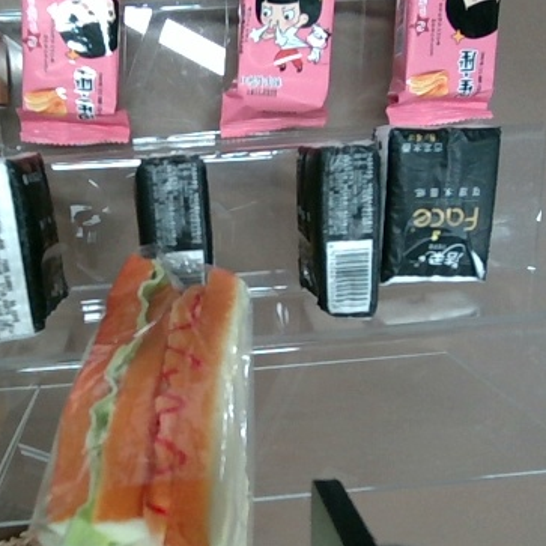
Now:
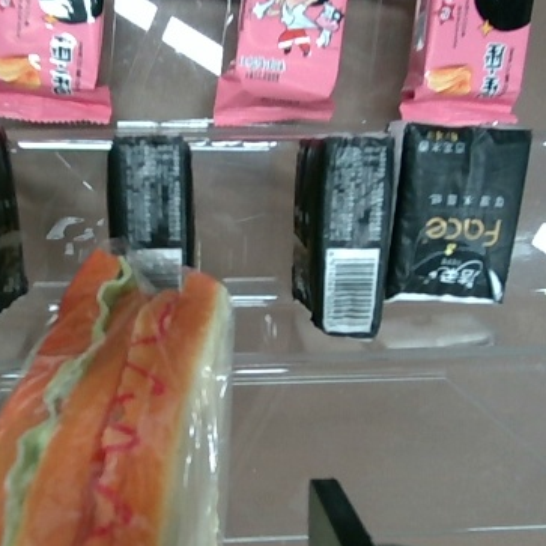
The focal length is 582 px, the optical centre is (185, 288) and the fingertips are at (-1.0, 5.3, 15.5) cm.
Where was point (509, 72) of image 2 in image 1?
[481, 74]
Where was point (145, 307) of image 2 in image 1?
[178, 300]
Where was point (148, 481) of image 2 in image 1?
[196, 433]
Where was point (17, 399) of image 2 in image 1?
[83, 379]
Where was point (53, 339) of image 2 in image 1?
[105, 331]
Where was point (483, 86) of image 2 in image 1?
[459, 87]
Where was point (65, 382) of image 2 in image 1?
[120, 364]
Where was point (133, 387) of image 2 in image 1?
[175, 364]
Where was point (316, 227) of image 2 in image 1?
[317, 224]
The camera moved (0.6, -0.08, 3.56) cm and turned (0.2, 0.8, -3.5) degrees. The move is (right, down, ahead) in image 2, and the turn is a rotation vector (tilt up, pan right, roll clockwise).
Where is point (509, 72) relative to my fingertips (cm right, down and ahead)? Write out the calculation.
Same point in image 1: (481, 74)
Lens distortion: small
With the camera's turn undone = (481, 74) rotated by (-0.2, -0.8, 3.5) degrees = (483, 96)
Parallax in x = 483 - 509 = -26 px
Pixels from centre = 483 - 185 = 298 px
Depth = (focal length × move right - pixels from centre × move ahead) / parallax = (582 × 0.6 - 298 × 3.56) / (-26) = (349.2 - 1060.88) / (-26) = -711.68 / (-26) = 27.4 cm
Right of the camera ≈ 15.5 cm
Down from the camera ≈ -10.2 cm
Offset = (right, down, depth) - fingertips = (15.5, -10.2, 27.4) - (-1.0, 5.3, 15.5) = (16.5, -15.5, 11.9) cm
If I closed now, would that point be between the fingertips? no
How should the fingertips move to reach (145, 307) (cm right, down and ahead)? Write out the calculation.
Same point in image 1: (178, 300)
Lens distortion: small
With the camera's turn undone = (178, 300) rotated by (-0.2, -0.8, 3.5) degrees = (169, 301)
Parallax in x = 169 - 145 = 24 px
Pixels from centre = 169 - 185 = -16 px
Depth = (focal length × move right - pixels from centre × move ahead) / parallax = (582 × 0.6 - (-16) × 3.56) / 24 = (349.2 - (-56.96)) / 24 = 406.16 / 24 = 16.9 cm
Right of the camera = (x - centre x) × depth / focal length = (145 - 185) × 16.9 / 582 = -1.2 cm
Down from the camera = (y - centre y) × depth / focal length = (307 - 288) × 16.9 / 582 = 0.6 cm
Offset = (right, down, depth) - fingertips = (-1.2, 0.6, 16.9) - (-1.0, 5.3, 15.5) = (-0.2, -4.7, 1.4) cm
If I closed now, would that point be between the fingertips? no
